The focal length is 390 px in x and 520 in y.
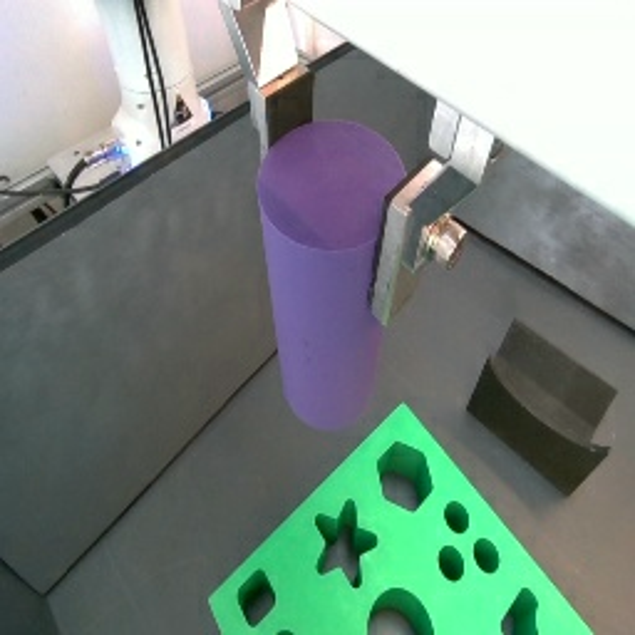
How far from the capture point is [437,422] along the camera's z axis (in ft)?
1.468

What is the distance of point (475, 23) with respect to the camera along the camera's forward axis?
0.067 meters

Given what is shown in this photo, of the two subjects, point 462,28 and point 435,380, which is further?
point 435,380

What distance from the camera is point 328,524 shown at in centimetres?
35.6

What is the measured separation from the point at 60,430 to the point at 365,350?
33.8 centimetres

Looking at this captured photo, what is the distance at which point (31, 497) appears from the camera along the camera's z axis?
13.90 inches

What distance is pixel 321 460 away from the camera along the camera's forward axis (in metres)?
0.427

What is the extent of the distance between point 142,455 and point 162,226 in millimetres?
184

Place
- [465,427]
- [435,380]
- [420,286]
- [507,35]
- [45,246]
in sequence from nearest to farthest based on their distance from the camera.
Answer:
1. [507,35]
2. [45,246]
3. [465,427]
4. [435,380]
5. [420,286]

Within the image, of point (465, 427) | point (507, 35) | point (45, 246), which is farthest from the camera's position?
point (465, 427)

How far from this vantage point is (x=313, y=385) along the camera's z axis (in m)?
0.173

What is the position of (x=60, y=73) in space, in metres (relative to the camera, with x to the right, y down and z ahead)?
(-0.493, -0.367, 0.761)

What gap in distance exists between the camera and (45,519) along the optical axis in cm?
35.9

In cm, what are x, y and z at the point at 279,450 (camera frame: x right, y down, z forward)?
(-3.4, 10.8, 43.2)

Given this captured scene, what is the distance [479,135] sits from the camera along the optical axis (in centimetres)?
9.1

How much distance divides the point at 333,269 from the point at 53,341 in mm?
349

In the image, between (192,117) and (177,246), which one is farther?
(192,117)

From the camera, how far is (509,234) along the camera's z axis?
0.579 m

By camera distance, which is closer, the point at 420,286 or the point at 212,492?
the point at 212,492

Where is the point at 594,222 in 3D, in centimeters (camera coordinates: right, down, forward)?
(39.1, -10.2, 52.9)

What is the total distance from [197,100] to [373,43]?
581 mm

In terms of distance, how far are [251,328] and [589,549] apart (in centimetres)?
39.3

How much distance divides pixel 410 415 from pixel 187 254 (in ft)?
0.903
